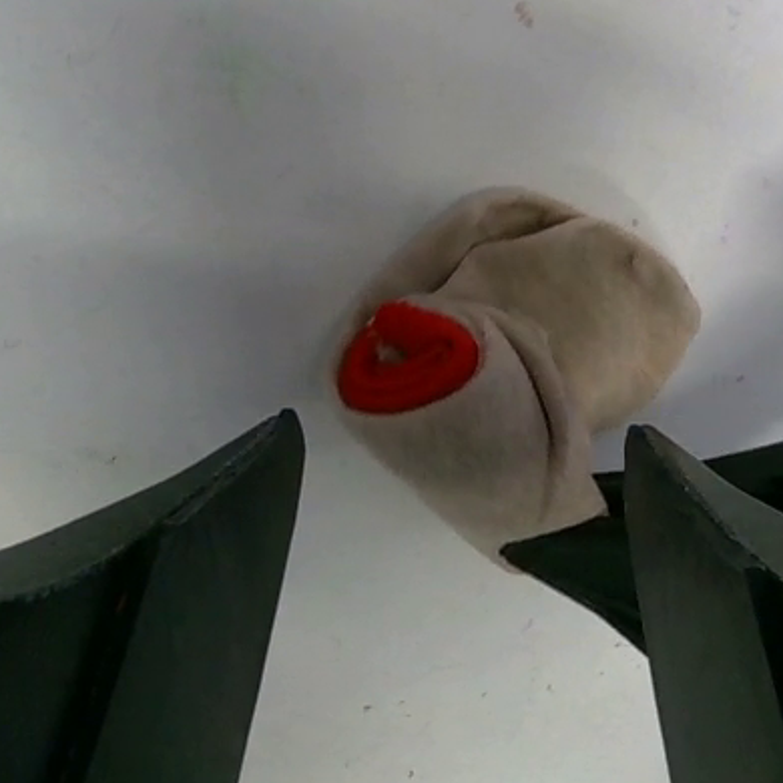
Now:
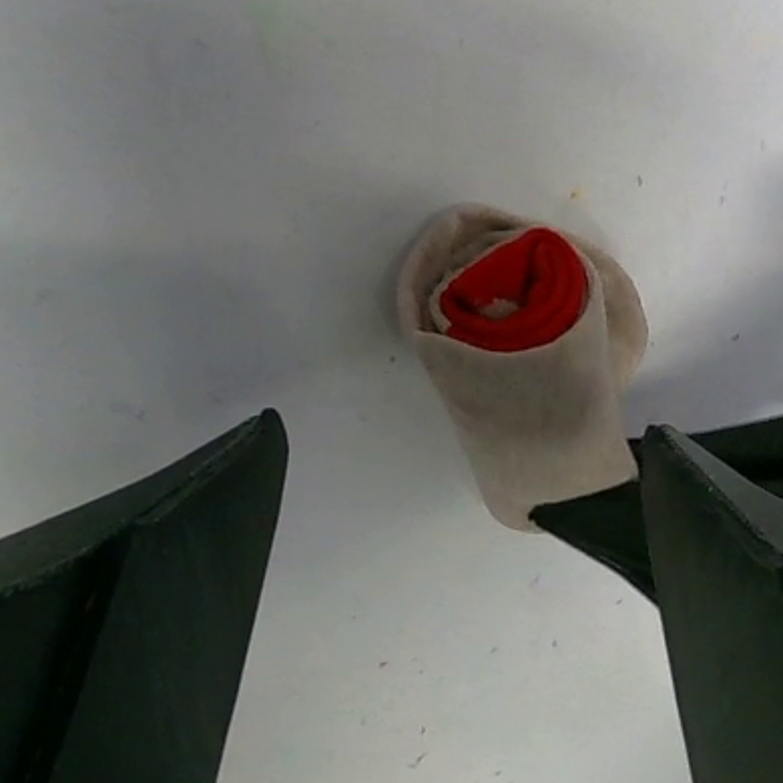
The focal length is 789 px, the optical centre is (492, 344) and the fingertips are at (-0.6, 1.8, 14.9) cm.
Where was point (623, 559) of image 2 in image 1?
[605, 600]
